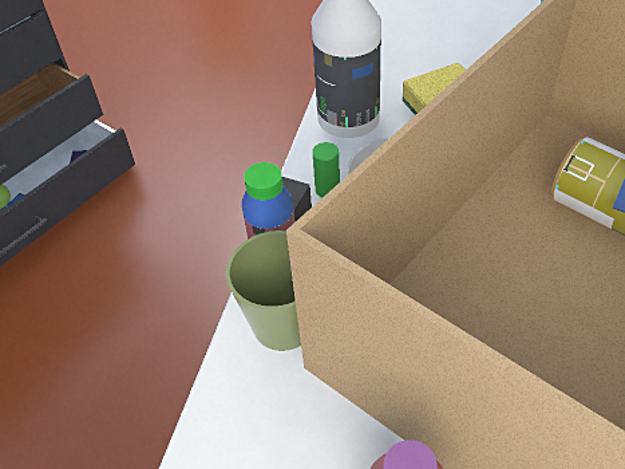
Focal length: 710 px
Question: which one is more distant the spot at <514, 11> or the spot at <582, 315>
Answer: The spot at <514, 11>.

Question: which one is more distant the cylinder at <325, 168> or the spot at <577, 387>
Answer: The cylinder at <325, 168>.

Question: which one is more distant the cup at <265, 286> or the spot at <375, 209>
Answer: The cup at <265, 286>.

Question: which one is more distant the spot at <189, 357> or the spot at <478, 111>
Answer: The spot at <189, 357>.

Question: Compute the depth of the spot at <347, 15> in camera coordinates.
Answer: 651mm.

